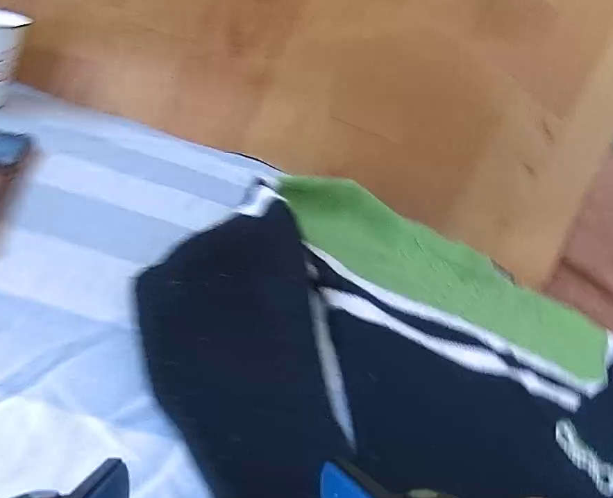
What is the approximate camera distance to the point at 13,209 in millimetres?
285

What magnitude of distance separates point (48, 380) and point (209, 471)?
80mm

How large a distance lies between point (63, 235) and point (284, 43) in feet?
1.118

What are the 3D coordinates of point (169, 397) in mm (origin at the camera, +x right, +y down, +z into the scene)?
(-60, 65, 216)

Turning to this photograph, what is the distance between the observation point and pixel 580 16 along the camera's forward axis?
0.540 metres

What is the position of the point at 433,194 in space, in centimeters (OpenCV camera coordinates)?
(15.7, -7.0, 62.9)

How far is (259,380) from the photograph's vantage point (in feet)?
0.807

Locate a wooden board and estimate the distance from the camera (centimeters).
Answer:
(324, 24), 52.0 centimeters

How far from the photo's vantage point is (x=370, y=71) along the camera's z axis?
551 millimetres

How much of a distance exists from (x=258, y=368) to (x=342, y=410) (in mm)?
57

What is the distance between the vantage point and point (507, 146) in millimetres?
611

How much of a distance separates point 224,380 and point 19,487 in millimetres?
110

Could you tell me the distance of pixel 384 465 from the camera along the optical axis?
249 mm

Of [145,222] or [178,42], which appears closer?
[145,222]

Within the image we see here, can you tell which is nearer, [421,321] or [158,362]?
[158,362]

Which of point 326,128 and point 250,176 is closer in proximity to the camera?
point 250,176

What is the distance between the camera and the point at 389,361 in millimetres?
329

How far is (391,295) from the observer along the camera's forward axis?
1.316ft
